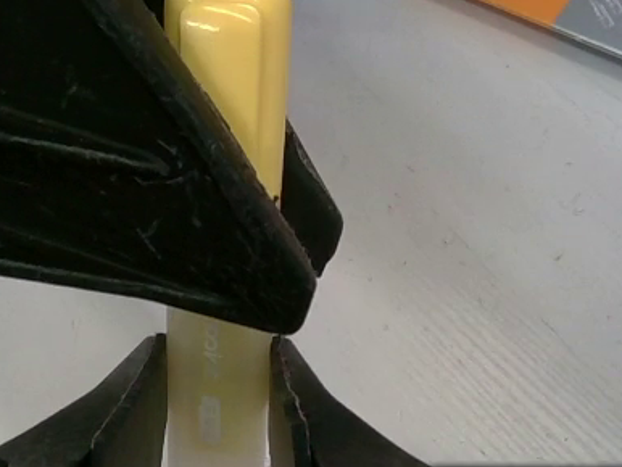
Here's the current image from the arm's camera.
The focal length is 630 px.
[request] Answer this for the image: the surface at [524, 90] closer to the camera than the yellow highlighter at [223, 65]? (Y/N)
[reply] N.
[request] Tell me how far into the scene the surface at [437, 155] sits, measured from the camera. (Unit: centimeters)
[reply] 31.2 centimeters, roughly.
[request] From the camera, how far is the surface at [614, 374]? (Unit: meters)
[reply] 0.266 meters.
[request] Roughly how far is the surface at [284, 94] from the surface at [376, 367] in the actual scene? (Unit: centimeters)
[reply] Around 19.0 centimeters, point to point.
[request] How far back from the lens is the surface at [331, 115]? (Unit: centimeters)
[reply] Roughly 33.1 centimeters.
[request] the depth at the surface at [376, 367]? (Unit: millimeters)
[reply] Around 286 millimeters.
